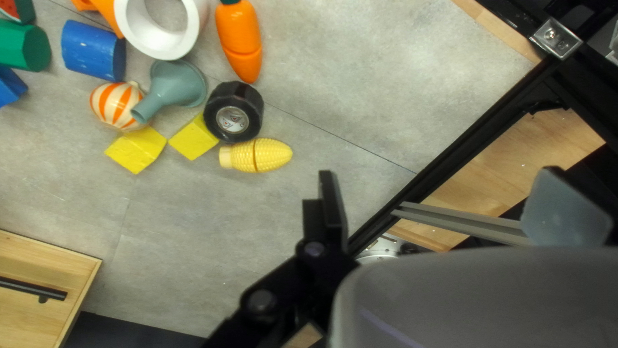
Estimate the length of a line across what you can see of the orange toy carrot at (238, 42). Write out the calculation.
Real span ≈ 3.3 cm
Endpoints: (221, 46), (260, 38)
Apparent span = √((260 − 221)² + (46 − 38)²) = 40 px
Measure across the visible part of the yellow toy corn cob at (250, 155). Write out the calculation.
Real span ≈ 8.0 cm
Endpoints: (219, 155), (292, 155)
Apparent span = 292 − 219 = 73 px
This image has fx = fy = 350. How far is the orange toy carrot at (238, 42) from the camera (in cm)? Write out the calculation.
Distance from the camera = focal length × real span ÷ apparent span = 350 × 3.3 ÷ 40 = 28.9 cm
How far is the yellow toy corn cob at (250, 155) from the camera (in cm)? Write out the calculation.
Distance from the camera = focal length × real span ÷ apparent span = 350 × 8.0 ÷ 73 = 38.4 cm
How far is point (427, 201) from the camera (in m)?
0.450
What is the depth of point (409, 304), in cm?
7.1
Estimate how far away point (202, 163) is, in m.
0.422
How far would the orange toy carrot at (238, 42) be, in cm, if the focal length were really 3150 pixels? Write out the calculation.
Distance from the camera = focal length × real span ÷ apparent span = 3150 × 3.3 ÷ 40 = 259.9 cm
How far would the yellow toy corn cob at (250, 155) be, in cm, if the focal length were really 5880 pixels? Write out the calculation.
Distance from the camera = focal length × real span ÷ apparent span = 5880 × 8.0 ÷ 73 = 644.4 cm
